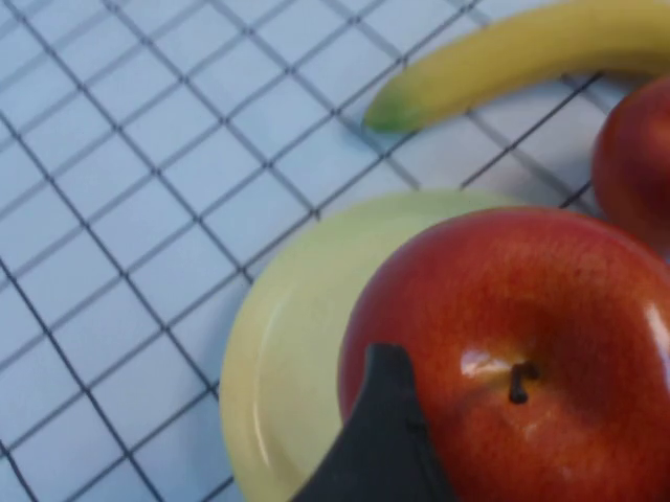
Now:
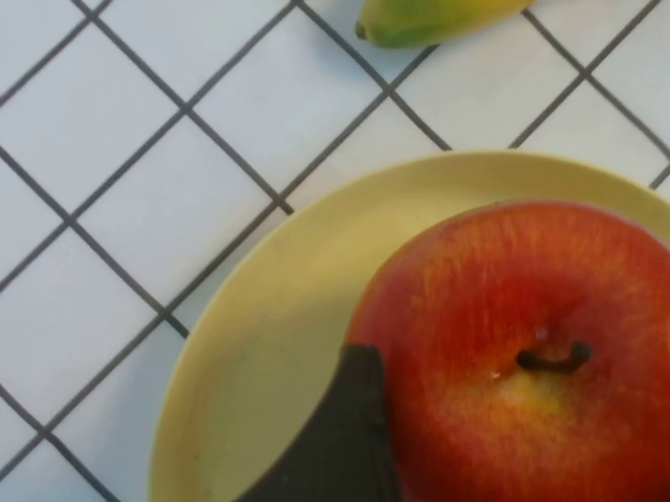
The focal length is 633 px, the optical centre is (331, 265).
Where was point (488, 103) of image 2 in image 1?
[443, 164]
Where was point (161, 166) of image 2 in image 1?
[250, 194]
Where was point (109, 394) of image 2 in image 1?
[203, 316]
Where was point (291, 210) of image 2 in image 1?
[319, 218]
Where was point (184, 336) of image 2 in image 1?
[251, 283]
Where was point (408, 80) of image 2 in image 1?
[396, 151]
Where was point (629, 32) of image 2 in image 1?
[538, 126]
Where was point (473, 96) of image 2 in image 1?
[435, 161]
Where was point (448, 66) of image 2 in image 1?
[421, 144]
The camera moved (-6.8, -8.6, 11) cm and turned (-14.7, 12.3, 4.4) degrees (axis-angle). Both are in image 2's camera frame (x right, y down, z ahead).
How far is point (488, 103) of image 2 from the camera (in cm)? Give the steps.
Same point in image 1: (443, 164)
Lens distortion: small
With the camera's turn undone = (443, 164) rotated by (14.7, -12.3, -4.4) degrees = (294, -15)
Shift in x = 294 - 488 = -194 px
Pixels from centre = 294 - 331 = -37 px
Depth = (focal length × move right - pixels from centre × move ahead) / shift = (633 × (-6.8) - (-37) × 11) / (-194) = (-4304.4 - (-407)) / (-194) = -3897.4 / (-194) = 20.1 cm
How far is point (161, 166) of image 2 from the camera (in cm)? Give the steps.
Same point in image 1: (250, 194)
Lens distortion: small
With the camera's turn undone = (250, 194) rotated by (14.7, -12.3, -4.4) degrees = (82, 24)
Shift in y = 24 - 166 = -142 px
Pixels from centre = 24 - 265 = -241 px
Depth = (focal length × move down - pixels from centre × move ahead) / shift = (633 × (-8.6) - (-241) × 11) / (-142) = (-5443.8 - (-2651)) / (-142) = -2792.8 / (-142) = 19.7 cm
